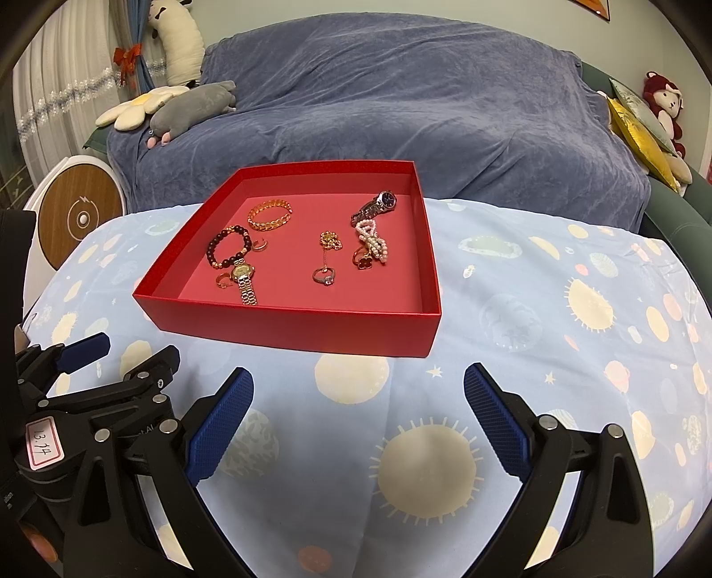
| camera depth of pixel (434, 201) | 33.0 cm |
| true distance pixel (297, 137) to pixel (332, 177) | 50.0 cm |
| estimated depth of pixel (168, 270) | 22.0 cm |
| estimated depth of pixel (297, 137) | 70.9 cm |
